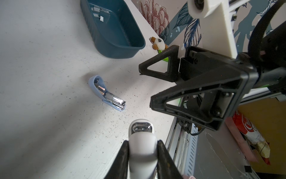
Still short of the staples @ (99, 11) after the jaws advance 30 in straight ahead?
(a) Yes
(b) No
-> b
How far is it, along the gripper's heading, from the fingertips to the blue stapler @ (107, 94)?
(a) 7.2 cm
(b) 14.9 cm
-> b
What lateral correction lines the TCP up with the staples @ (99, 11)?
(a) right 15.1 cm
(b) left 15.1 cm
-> b
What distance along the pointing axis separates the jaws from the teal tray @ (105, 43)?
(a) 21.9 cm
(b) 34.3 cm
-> a
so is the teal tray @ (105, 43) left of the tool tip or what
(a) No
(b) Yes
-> b
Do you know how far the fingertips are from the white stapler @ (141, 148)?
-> 1.9 cm
